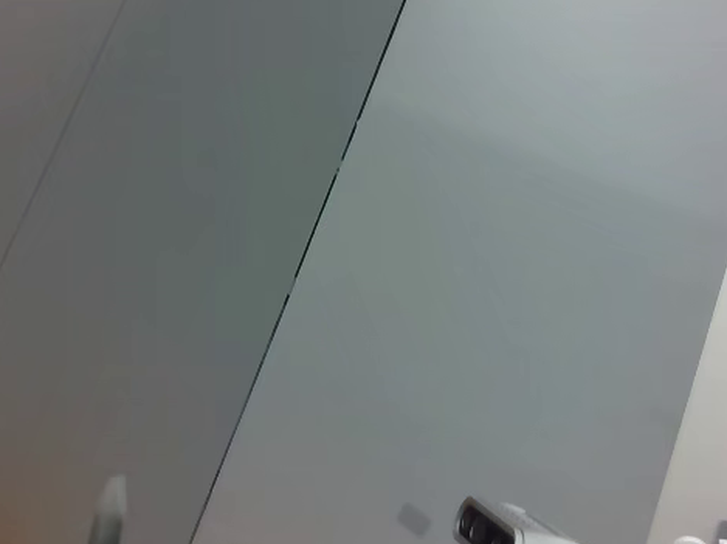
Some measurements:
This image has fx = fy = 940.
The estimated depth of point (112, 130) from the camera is 672mm.
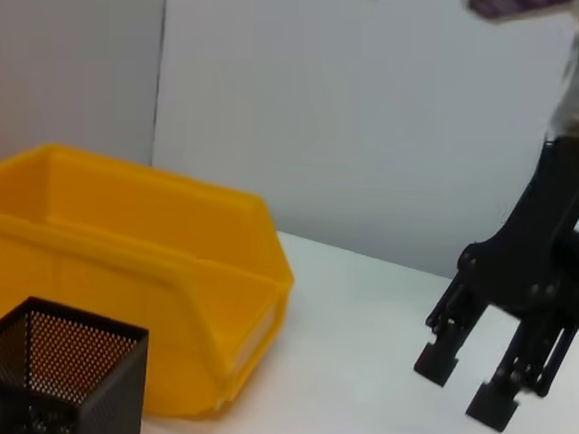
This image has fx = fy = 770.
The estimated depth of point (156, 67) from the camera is 824mm.
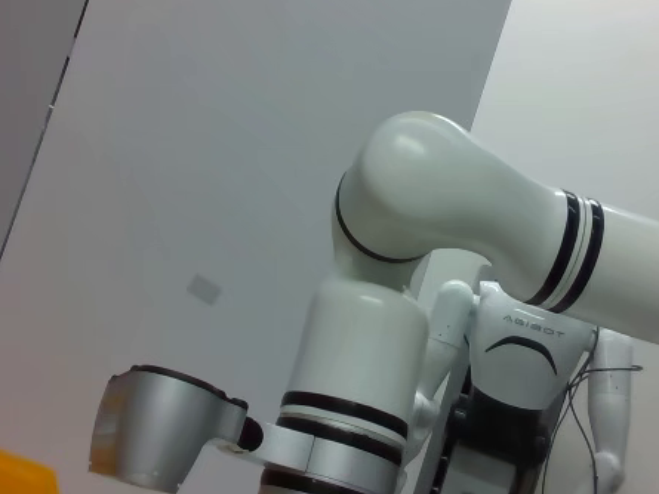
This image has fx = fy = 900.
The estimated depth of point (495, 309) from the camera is 2404mm.
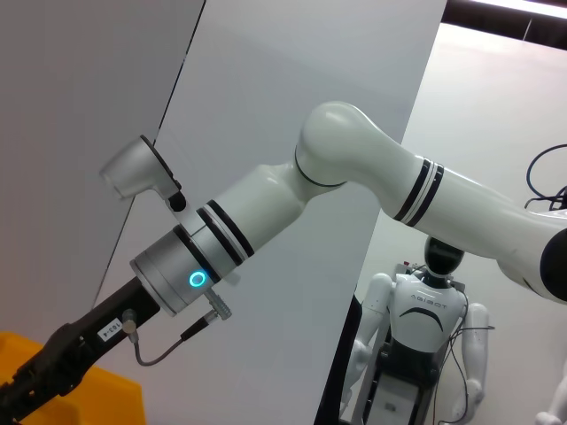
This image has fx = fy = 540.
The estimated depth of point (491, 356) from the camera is 2648mm.
